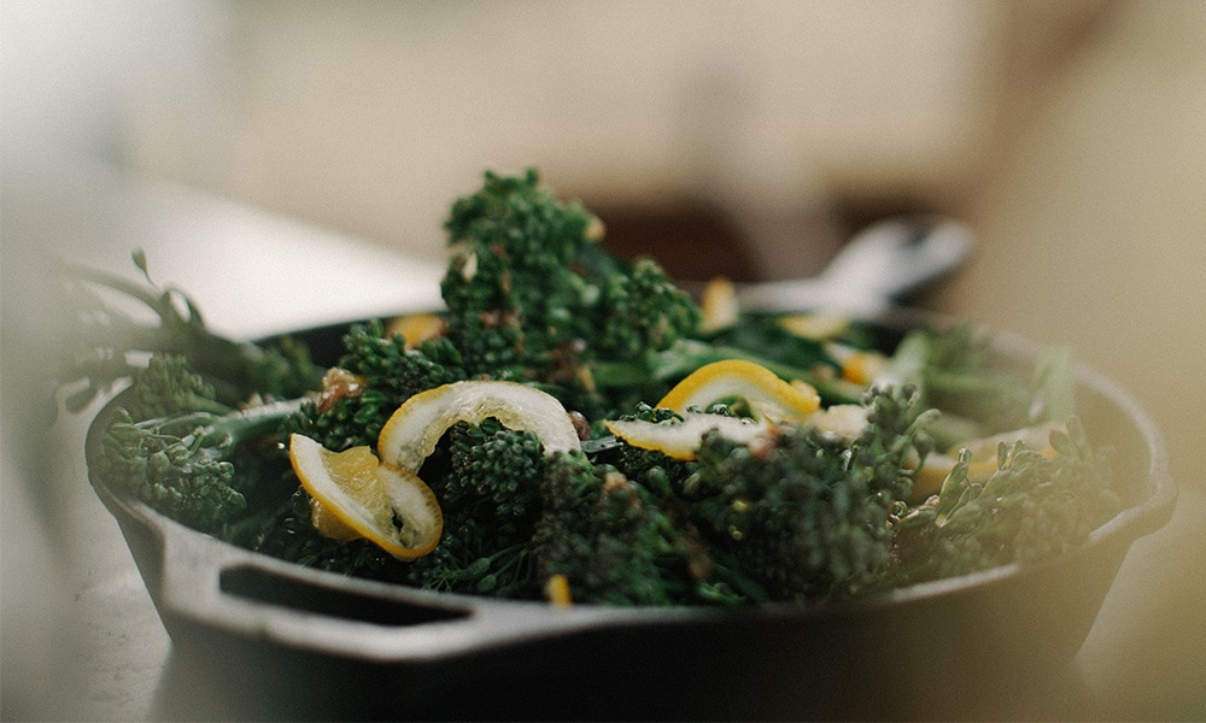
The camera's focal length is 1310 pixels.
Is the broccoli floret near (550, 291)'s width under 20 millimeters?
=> No.
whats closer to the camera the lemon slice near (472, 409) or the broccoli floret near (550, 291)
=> The lemon slice.
